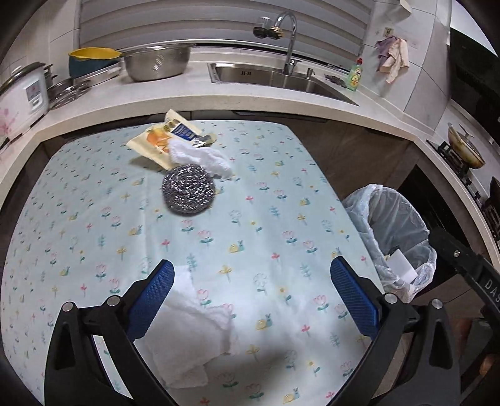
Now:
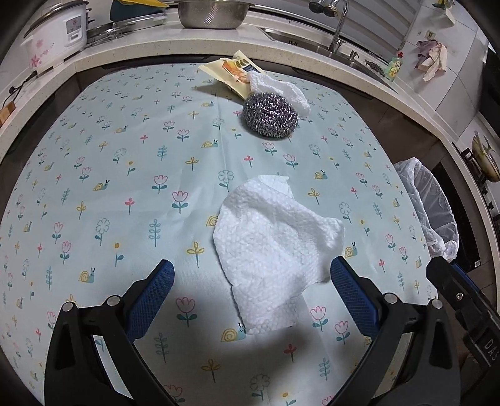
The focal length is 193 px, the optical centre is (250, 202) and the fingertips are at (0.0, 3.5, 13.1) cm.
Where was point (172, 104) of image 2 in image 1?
[110, 186]
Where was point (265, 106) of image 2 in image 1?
[177, 184]
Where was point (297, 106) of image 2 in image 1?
[217, 170]
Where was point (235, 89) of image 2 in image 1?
[159, 162]
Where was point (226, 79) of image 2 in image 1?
[152, 152]
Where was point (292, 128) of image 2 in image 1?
[210, 199]
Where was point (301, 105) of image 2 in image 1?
[222, 168]
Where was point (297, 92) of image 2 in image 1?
[215, 155]
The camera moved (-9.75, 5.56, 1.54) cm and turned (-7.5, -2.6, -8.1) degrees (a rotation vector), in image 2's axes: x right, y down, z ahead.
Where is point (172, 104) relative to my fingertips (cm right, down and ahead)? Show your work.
In image 1: (110, 186)
Lens distortion: too large to triangulate
Depth ≈ 25.4 cm
Right of the camera ≈ -12.2 cm
Down from the camera ≈ -15.3 cm
From the fingertips = (right, down, depth) − fingertips = (-12.2, -15.3, 25.4) − (0.0, 3.5, 13.1) = (-12.2, -18.8, 12.3) cm
Would closing now pinch that exact spot? no
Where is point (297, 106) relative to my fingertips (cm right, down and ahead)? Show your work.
In image 1: (217, 170)
Lens distortion: too large to triangulate
Depth ≈ 26.3 cm
Right of the camera ≈ 7.1 cm
Down from the camera ≈ -14.7 cm
From the fingertips = (right, down, depth) − fingertips = (7.1, -14.7, 26.3) − (0.0, 3.5, 13.1) = (7.1, -18.2, 13.2) cm
Would closing now pinch that exact spot? no
